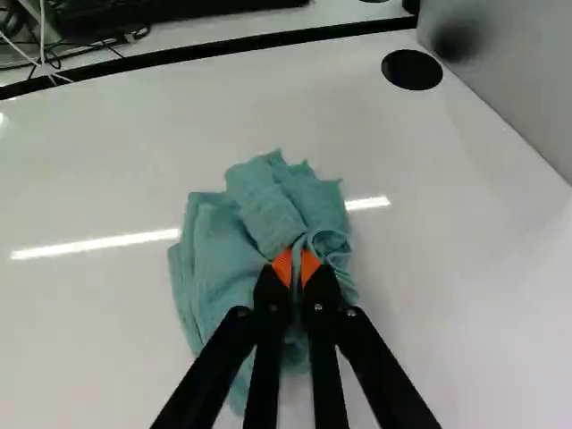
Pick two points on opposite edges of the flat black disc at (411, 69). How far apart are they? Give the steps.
Actual size ≈ 9.2 cm
Endpoints: (380, 66), (443, 73)
Apparent size = √((443 − 380)² + (73 − 66)²) = 63 px
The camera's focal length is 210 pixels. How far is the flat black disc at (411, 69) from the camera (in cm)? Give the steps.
Distance = focal length × actual size ÷ apparent size = 210 × 9.2 ÷ 63 = 30.7 cm
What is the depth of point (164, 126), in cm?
28.8
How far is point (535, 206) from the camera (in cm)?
23.0
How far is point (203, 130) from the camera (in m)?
0.283
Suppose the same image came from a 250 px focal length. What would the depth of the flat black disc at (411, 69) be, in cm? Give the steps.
Distance = focal length × actual size ÷ apparent size = 250 × 9.2 ÷ 63 = 36.5 cm
